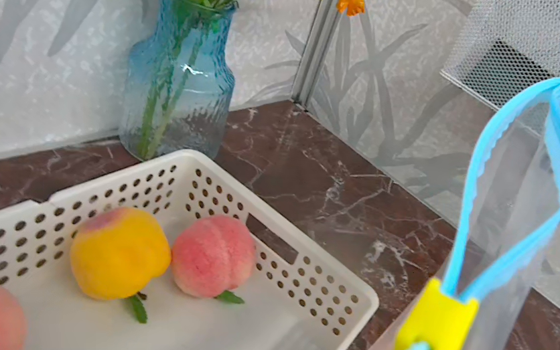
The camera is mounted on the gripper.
Depth check: is point x=375, y=219 in front of the white perforated basket at x=209, y=166 from the camera's point of view?
Answer:
no
depth from camera for point x=203, y=66
Tell me briefly.
Answer:
The z-distance from the camera to point x=203, y=66 is 56.3 centimeters.
nearer the camera? point x=337, y=149 or point x=25, y=36
Answer in a sentence.
Answer:
Comparing point x=337, y=149 with point x=25, y=36, the nearer to the camera is point x=25, y=36.
Do you think point x=10, y=217 or point x=138, y=64 is closer to the camera? Answer in a sentence.
Answer:
In this photo, of point x=10, y=217 and point x=138, y=64, the one closer to the camera is point x=10, y=217.
Can you estimate how far point x=25, y=36 is from the white perforated basket at x=209, y=166? Answer in a sentence.
Answer:
In the real scene, the white perforated basket at x=209, y=166 and point x=25, y=36 are separated by 22.8 centimeters, point to point.
